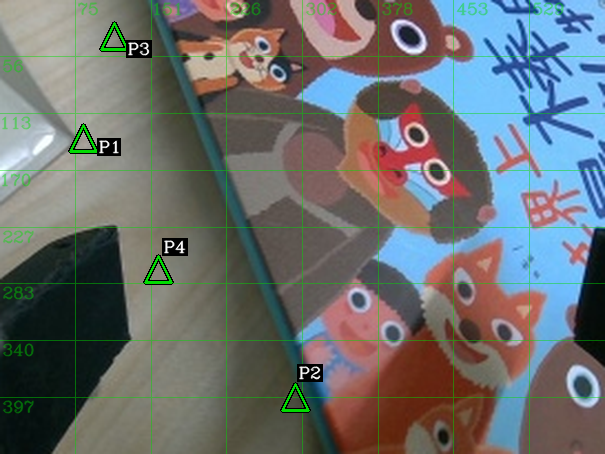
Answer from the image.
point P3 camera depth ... 14.1 cm
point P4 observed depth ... 12.4 cm
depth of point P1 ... 12.8 cm
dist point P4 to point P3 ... 7.2 cm
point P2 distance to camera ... 12.5 cm
